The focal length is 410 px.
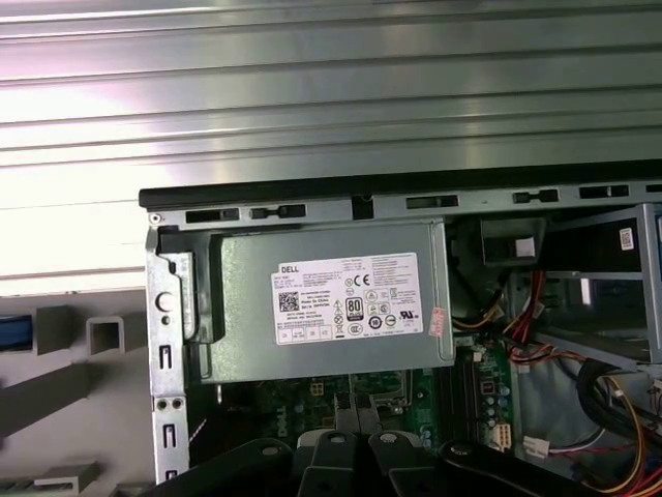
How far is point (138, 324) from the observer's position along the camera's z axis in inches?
13.68

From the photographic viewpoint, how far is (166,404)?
197mm

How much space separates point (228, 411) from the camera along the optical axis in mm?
286

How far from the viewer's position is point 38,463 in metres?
0.35

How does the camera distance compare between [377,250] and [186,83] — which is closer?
[377,250]

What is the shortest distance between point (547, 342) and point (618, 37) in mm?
310

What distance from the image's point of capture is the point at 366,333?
0.22 meters

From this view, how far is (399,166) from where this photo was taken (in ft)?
1.25

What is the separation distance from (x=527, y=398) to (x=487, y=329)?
8.8 centimetres

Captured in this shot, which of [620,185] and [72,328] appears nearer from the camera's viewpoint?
[620,185]

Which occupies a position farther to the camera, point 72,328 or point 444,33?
point 444,33

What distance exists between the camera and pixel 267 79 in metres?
0.38

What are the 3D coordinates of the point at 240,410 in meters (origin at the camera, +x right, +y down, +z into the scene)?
(-0.064, 0.111, 0.290)

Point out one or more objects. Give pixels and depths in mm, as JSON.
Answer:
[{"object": "disk", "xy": [12, 332], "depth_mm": 307}]

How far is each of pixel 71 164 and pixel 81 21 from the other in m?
0.14

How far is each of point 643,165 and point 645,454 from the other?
0.23m

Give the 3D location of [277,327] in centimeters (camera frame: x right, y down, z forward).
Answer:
(-2.8, 3.9, 21.5)

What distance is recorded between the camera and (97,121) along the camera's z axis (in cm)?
37.7
